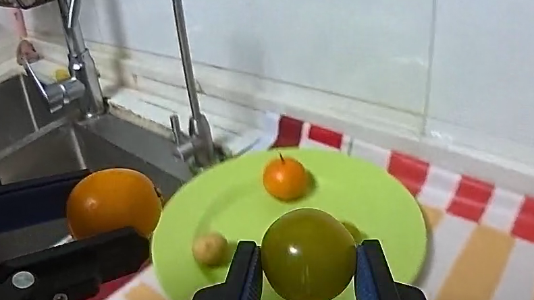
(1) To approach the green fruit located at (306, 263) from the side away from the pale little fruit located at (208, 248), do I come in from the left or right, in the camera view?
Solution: right
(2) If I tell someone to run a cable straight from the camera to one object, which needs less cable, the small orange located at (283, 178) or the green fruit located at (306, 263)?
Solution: the green fruit
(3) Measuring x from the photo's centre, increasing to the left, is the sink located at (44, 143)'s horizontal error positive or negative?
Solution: positive
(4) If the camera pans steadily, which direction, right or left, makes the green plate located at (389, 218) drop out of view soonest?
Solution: left
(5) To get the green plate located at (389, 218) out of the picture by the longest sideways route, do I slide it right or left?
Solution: left
